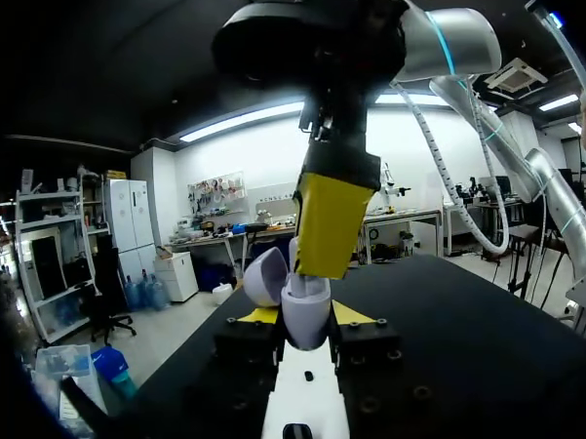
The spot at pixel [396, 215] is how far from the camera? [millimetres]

2167 mm.

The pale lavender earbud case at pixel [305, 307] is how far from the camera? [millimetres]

79 mm.

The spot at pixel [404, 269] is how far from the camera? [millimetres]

547 mm.

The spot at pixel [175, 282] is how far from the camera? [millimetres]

2268 mm.

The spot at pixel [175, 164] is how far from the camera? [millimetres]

3572 mm.

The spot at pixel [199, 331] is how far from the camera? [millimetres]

380 mm.

